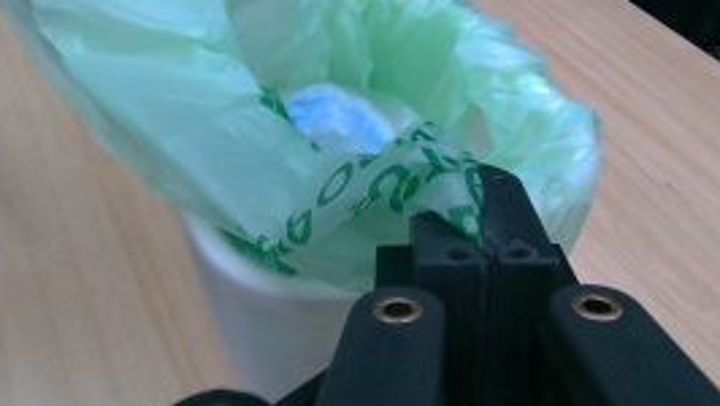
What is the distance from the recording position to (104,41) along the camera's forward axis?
147mm

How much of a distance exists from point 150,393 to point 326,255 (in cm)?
20.0

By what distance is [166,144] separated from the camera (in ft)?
0.424

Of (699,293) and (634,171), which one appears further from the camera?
(634,171)

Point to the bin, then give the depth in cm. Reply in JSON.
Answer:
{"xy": [255, 315], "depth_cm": 15.2}

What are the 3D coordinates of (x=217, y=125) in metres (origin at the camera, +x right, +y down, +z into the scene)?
(-0.030, -0.017, 0.129)

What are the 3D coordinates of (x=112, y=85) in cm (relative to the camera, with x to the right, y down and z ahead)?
(-5.6, -2.7, 13.7)

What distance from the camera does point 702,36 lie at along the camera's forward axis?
159.4cm

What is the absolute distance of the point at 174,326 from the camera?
11.89 inches

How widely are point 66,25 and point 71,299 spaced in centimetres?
19.8

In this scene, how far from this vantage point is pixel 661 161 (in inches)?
16.13

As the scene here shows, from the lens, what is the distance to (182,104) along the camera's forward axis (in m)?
0.133

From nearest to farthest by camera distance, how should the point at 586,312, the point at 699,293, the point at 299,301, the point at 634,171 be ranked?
the point at 586,312 → the point at 299,301 → the point at 699,293 → the point at 634,171

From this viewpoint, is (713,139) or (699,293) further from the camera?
(713,139)

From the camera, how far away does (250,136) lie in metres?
0.127

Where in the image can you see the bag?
[242, 44]

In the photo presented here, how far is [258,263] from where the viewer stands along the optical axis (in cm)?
13.6

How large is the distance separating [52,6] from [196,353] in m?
0.189

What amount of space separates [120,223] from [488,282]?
0.300 m
